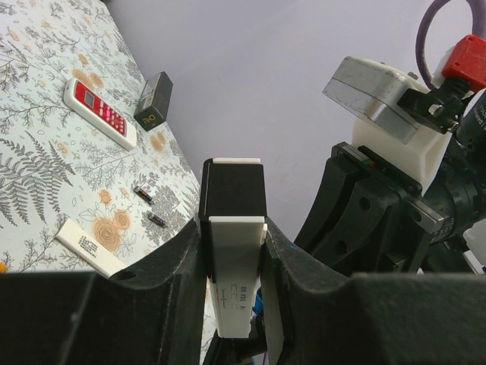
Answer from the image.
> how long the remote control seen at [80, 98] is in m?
0.134 m.
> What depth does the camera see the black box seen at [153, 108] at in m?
0.567 m.
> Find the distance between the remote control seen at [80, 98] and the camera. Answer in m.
0.420 m.
